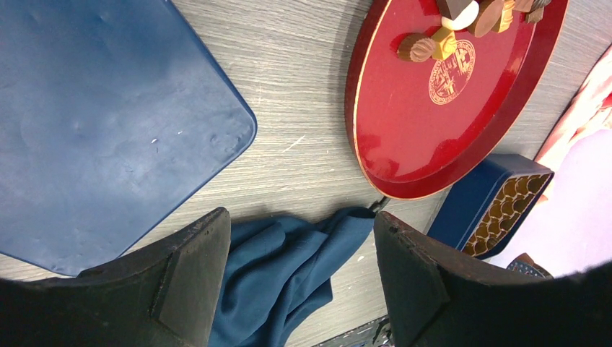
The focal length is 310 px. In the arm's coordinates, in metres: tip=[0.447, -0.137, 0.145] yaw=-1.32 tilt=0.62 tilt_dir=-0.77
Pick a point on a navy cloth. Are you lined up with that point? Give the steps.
Navy cloth: pixel (289, 252)
Where the gripper would land if it went straight down: (222, 130)
Error right in the picture ≈ 0.042 m
Error up in the picture ≈ -0.134 m
Picture right, in the arm's axes = (cos(yaw), sin(yaw)) = (cos(-1.32), sin(-1.32)) = (0.248, -0.969)
Picture up, in the arm's axes = (-sin(yaw), cos(yaw)) = (0.969, 0.248)
Move = error right · picture right + error up · picture up = 0.042 · (0.248, -0.969) + (-0.134) · (0.969, 0.248) = (-0.119, -0.074) m
New position = tip + move = (0.447, -0.137) + (-0.119, -0.074) = (0.328, -0.211) m
Length of the move = √((-0.119)² + (-0.074)²) = 0.140 m
Lined up (within 0.02 m)? 0.140 ≥ 0.02, so no
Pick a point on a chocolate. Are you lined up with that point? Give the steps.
Chocolate: pixel (417, 46)
Where the gripper would land if it went straight down: (222, 130)
Error right in the picture ≈ 0.179 m
Error up in the picture ≈ 0.045 m
Picture right, in the arm's axes = (cos(yaw), sin(yaw)) = (cos(-1.32), sin(-1.32)) = (0.248, -0.969)
Picture up, in the arm's axes = (-sin(yaw), cos(yaw)) = (0.969, 0.248)
Move = error right · picture right + error up · picture up = 0.179 · (0.248, -0.969) + 0.045 · (0.969, 0.248) = (0.088, -0.162) m
New position = tip + move = (0.447, -0.137) + (0.088, -0.162) = (0.535, -0.299) m
Length of the move = √(0.088² + (-0.162)²) = 0.184 m
Lined up (within 0.02 m)? 0.184 ≥ 0.02, so no
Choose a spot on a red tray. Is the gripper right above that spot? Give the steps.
Red tray: pixel (428, 124)
Where the gripper would land if it went straight down: (222, 130)
Error right in the picture ≈ 0.243 m
Error up in the picture ≈ -0.050 m
Picture right, in the arm's axes = (cos(yaw), sin(yaw)) = (cos(-1.32), sin(-1.32)) = (0.248, -0.969)
Picture up, in the arm's axes = (-sin(yaw), cos(yaw)) = (0.969, 0.248)
Move = error right · picture right + error up · picture up = 0.243 · (0.248, -0.969) + (-0.050) · (0.969, 0.248) = (0.012, -0.248) m
New position = tip + move = (0.447, -0.137) + (0.012, -0.248) = (0.459, -0.385) m
Length of the move = √(0.012² + (-0.248)²) = 0.248 m
Lined up (within 0.02 m)? 0.248 ≥ 0.02, so no
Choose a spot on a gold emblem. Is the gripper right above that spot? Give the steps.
Gold emblem: pixel (451, 72)
Where the gripper would land if it went straight down: (222, 130)
Error right in the picture ≈ 0.256 m
Error up in the picture ≈ 0.010 m
Picture right, in the arm's axes = (cos(yaw), sin(yaw)) = (cos(-1.32), sin(-1.32)) = (0.248, -0.969)
Picture up, in the arm's axes = (-sin(yaw), cos(yaw)) = (0.969, 0.248)
Move = error right · picture right + error up · picture up = 0.256 · (0.248, -0.969) + 0.010 · (0.969, 0.248) = (0.073, -0.246) m
New position = tip + move = (0.447, -0.137) + (0.073, -0.246) = (0.520, -0.383) m
Length of the move = √(0.073² + (-0.246)²) = 0.257 m
Lined up (within 0.02 m)? 0.257 ≥ 0.02, so no
